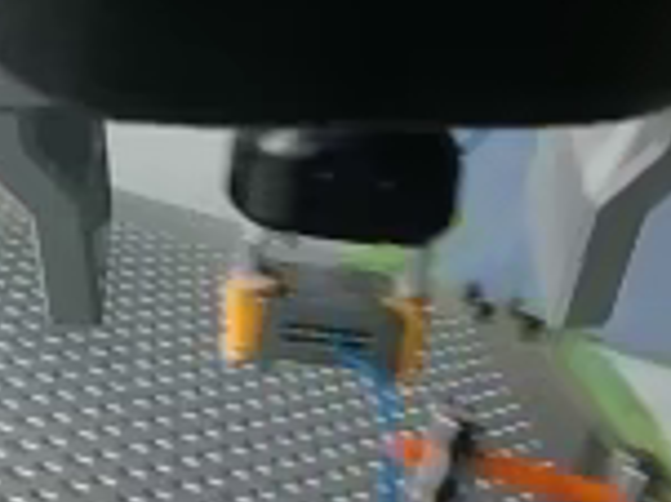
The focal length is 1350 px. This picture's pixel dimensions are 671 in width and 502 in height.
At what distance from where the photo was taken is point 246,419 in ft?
1.851

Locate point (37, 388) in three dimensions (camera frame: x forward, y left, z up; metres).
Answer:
(0.526, 0.118, -0.055)

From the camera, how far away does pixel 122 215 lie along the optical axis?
77.2 cm

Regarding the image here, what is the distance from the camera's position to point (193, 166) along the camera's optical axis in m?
1.180

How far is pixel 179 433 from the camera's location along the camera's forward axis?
1.742ft

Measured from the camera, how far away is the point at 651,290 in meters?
1.024

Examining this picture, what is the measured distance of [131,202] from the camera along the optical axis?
2.635 ft

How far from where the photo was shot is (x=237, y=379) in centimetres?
59.8

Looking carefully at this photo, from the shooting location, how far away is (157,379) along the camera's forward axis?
0.570m

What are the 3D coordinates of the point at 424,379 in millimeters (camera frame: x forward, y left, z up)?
(677, -44, -64)

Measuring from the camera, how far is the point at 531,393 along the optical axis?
2.354 feet

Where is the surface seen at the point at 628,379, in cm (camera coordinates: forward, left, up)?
(80.3, -16.9, -7.5)
